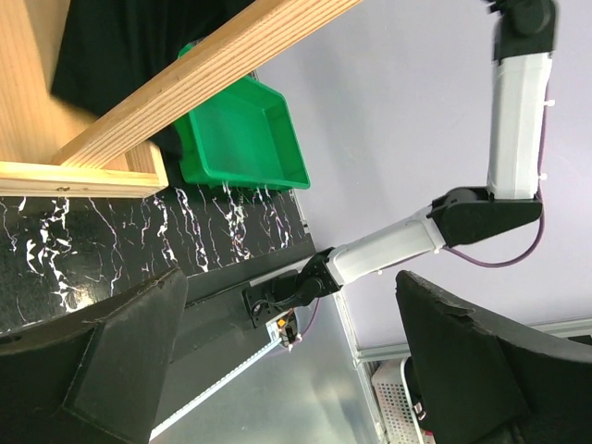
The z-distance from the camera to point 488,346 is 0.078 m.
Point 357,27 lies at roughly 0.902 m from the camera.
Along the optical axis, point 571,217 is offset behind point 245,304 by 0.110 m.
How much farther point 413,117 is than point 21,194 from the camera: 0.488 m.
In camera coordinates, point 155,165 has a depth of 0.478 m.
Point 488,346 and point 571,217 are 0.852 m apart.
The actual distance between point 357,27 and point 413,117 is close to 0.275 m.
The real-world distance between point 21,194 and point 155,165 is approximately 0.153 m.
